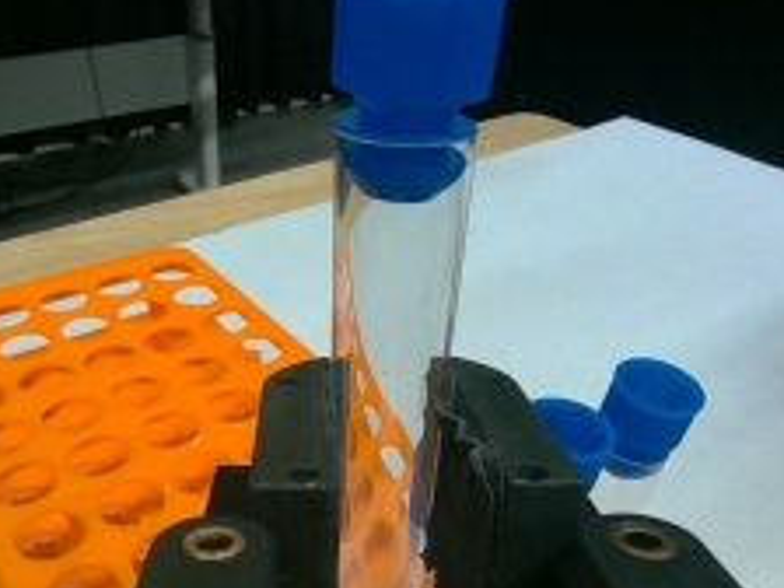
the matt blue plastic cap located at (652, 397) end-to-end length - 2 centimetres
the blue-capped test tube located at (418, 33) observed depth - 6 centimetres
